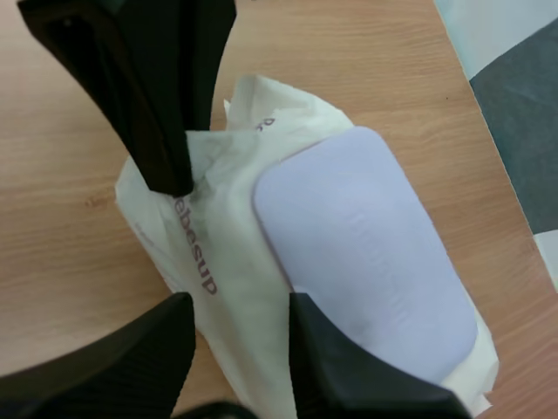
Input: Which of these two is further from the camera: the point at (288,236), the point at (114,395)?
Output: The point at (288,236) is farther.
Input: How far does the point at (261,166) lie from the point of view of this shot? No need to be exact.
Output: Approximately 134 mm.
Input: What is the direct line distance between the point at (114,395) and the point at (261,166)? No need to be exact.
Output: Approximately 91 mm.
Input: Measure the point at (261,319) to the point at (514,84), straight line. No need to be exact.
Output: It comes to 301 mm.
